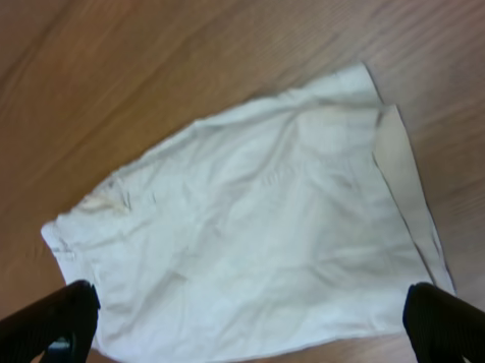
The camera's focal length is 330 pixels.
If we only count the gripper's forward direction, how far is the cloth seen at (250,249) from the fingertips?

I'd say 24 centimetres.

